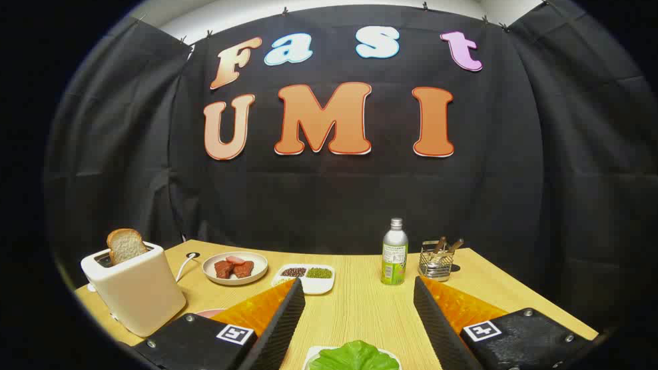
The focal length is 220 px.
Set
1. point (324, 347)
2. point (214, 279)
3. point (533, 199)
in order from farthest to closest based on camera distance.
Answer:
point (533, 199) → point (214, 279) → point (324, 347)

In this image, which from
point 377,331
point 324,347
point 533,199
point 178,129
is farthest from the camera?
point 178,129

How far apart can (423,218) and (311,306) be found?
556 mm

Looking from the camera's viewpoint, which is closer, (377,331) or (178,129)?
(377,331)

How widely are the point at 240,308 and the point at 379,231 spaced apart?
2.500ft

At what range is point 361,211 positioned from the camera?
0.814 metres

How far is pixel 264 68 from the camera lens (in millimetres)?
862

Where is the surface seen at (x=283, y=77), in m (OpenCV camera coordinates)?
(-0.217, -0.541, 0.840)

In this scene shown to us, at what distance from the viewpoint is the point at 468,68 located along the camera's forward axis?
659mm

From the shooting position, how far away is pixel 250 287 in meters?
0.501

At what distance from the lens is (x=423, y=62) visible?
70.3cm

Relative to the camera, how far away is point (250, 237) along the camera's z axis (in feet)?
3.064

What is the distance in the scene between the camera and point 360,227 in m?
0.819

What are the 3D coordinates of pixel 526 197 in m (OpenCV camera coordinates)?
(0.806, 0.053, 0.625)

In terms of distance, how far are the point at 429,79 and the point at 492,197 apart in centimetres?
60.0

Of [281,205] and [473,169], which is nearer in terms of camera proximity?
[473,169]

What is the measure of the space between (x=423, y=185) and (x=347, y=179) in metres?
0.289

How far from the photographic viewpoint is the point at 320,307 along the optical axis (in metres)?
0.431

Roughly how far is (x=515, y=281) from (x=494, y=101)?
0.792 meters

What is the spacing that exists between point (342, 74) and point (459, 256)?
3.013 feet

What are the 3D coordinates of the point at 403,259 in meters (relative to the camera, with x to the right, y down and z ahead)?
(0.179, 0.210, 0.487)

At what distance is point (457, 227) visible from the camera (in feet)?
2.417

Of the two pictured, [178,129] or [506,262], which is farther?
[178,129]
